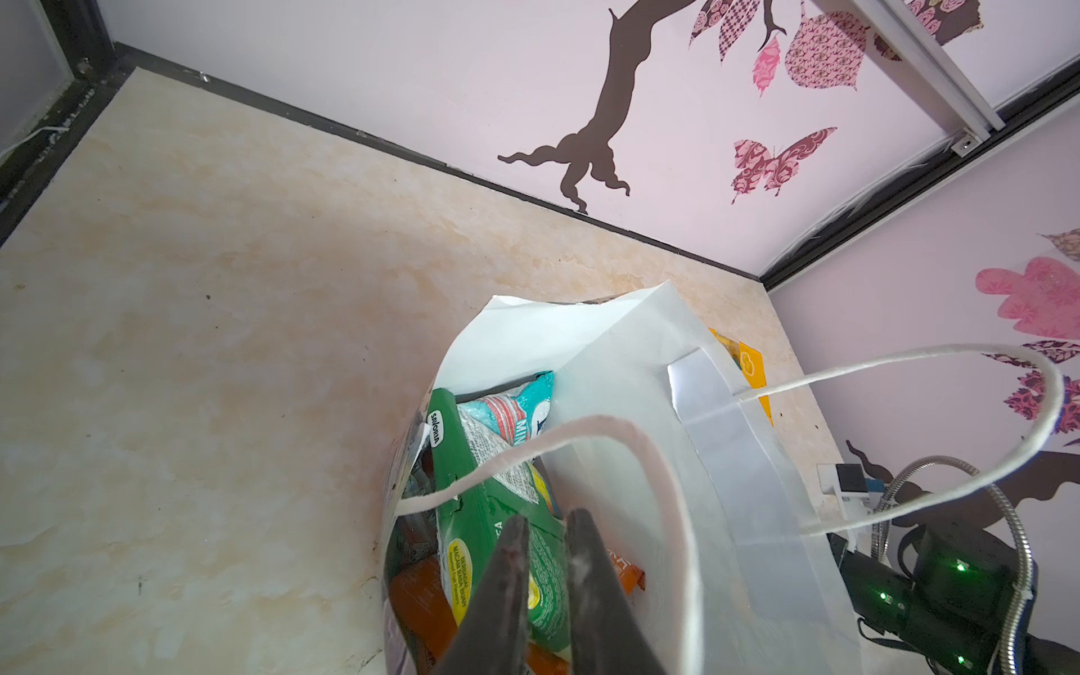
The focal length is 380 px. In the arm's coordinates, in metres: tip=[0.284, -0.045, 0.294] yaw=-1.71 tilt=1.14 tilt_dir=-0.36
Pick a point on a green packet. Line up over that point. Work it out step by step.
Green packet: at (485, 508)
Where the gripper would land: (386, 590)
Offset right in the picture ≈ 0.018 m
Offset up in the picture ≈ 0.027 m
Picture right, in the arm's axes = (cos(yaw), sin(yaw)) = (cos(-1.71), sin(-1.71)) = (-0.139, -0.990)
Picture up, in the arm's axes = (-sin(yaw), cos(yaw)) = (0.990, -0.139)
Move = offset right × picture right + offset up × picture up = 0.018 × (-0.139, -0.990) + 0.027 × (0.990, -0.139) = (0.024, -0.022) m
New position = tip + move = (0.284, -0.045) + (0.024, -0.022) = (0.308, -0.067) m
Distance to move = √(0.024² + (-0.022)²) = 0.033 m
Lined up before moving (within 0.02 m)? 0.033 ≥ 0.02, so no
